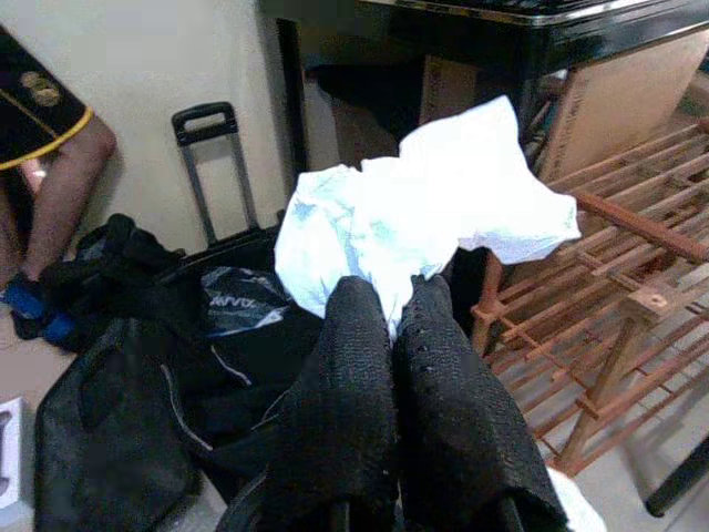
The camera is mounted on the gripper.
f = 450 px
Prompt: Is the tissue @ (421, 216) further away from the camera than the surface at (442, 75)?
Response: no

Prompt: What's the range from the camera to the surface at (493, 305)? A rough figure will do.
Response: around 68 cm

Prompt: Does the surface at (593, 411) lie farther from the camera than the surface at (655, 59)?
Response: no

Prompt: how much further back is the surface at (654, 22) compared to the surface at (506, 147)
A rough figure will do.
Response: around 46 cm

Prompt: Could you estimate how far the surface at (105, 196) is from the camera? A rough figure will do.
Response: around 100 cm

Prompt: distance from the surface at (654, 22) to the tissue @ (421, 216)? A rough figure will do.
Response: around 68 cm

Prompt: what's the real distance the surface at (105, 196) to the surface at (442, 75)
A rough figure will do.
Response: around 77 cm

